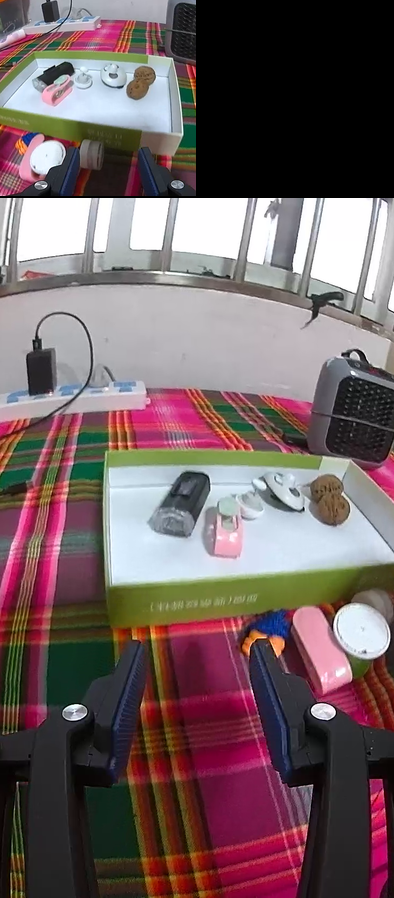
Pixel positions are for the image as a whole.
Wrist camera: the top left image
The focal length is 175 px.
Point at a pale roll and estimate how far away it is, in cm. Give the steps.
Pixel: (93, 154)
Endpoints: (90, 169), (92, 140)
Size in pixels = sqrt((92 - 90)^2 + (169 - 140)^2) = 29 px
Physical size ≈ 2.6 cm
Depth = focal length * physical size / size in pixels = 175 * 2.6 / 29 = 15.7 cm
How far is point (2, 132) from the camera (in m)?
0.20
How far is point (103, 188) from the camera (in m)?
0.14
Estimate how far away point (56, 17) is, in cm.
47.6
